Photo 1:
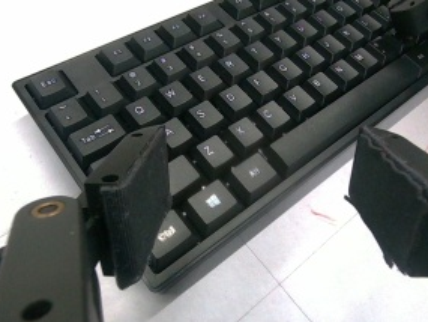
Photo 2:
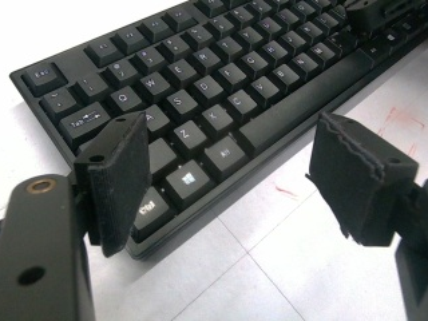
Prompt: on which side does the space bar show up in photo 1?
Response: right

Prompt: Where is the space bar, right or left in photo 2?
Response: right

